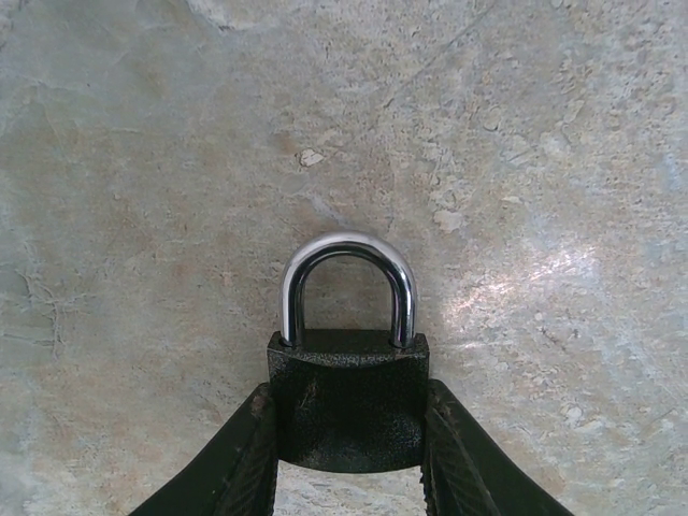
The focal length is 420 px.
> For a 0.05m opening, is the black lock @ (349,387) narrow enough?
Yes
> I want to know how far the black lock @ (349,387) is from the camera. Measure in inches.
The black lock @ (349,387) sits about 3.2in away.
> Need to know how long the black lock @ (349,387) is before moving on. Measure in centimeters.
I'd guess 4.9cm.
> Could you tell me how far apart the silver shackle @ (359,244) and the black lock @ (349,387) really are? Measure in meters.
It comes to 0.028m.
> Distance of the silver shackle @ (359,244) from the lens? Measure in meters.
Close to 0.080m.
